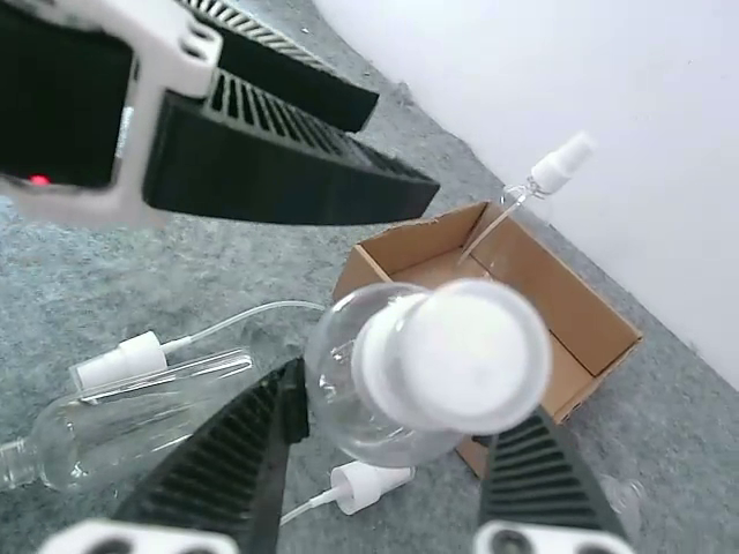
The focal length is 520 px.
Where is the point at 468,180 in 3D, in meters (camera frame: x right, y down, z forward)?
(0.096, -0.108, 0.574)

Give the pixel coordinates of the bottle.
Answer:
(360, 394)

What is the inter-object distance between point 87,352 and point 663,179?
0.491m

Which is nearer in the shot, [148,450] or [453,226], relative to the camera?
[148,450]

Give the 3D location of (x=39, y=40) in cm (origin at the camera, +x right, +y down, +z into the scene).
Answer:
(-5.2, -3.6, 7.8)

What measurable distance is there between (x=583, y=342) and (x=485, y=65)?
13.32 inches

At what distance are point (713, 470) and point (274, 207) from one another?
1.421 ft

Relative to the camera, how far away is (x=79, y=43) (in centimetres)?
8.0

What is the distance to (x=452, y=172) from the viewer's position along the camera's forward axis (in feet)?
1.883

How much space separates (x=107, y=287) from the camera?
30.7 cm

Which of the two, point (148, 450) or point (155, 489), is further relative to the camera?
point (148, 450)

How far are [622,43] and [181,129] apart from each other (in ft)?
1.642

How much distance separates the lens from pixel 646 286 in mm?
529

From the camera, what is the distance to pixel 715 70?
44.1 centimetres

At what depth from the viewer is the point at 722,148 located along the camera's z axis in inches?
17.91

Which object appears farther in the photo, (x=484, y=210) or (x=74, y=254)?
(x=484, y=210)

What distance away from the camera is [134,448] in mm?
247

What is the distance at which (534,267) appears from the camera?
42.4 cm
